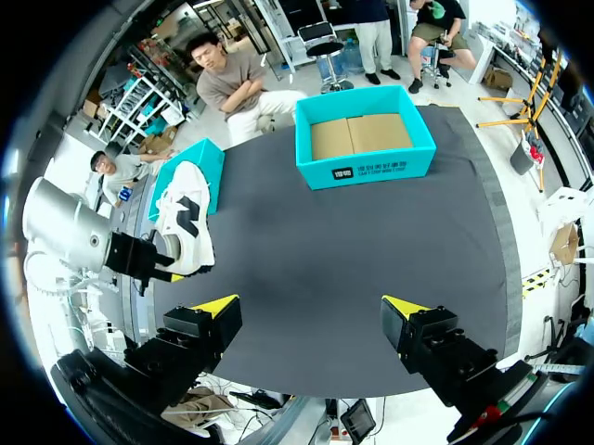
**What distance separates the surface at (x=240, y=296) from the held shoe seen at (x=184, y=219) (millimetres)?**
I'd say 331 millimetres.

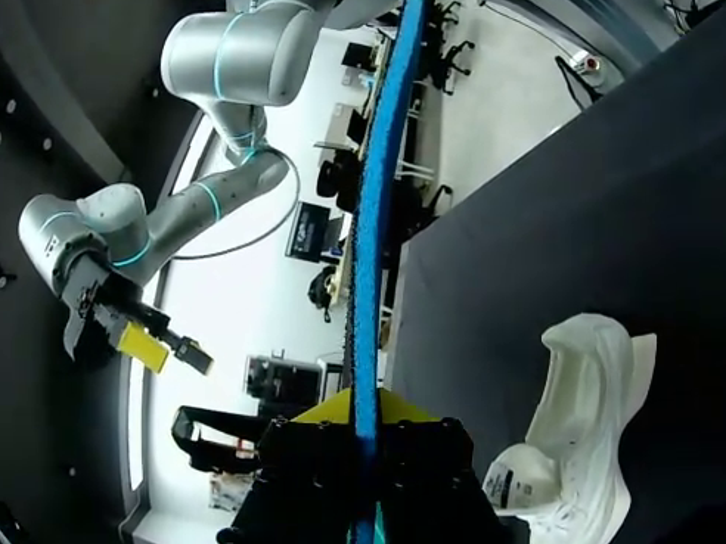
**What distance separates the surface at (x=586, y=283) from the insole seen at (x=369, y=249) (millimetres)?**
I'd say 348 millimetres.

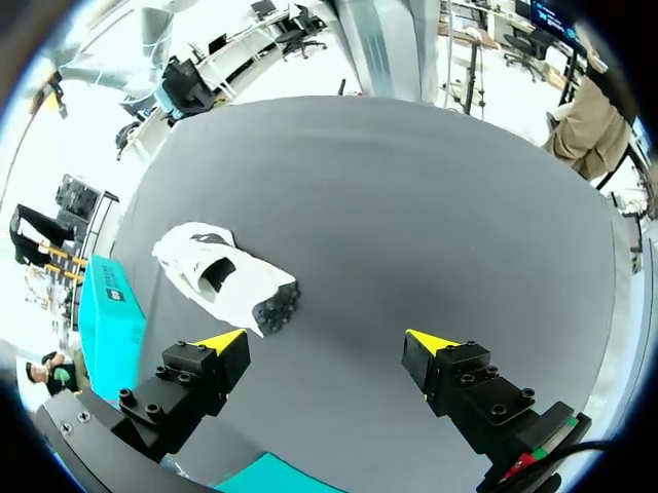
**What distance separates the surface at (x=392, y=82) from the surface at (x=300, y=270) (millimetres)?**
I'd say 665 millimetres.

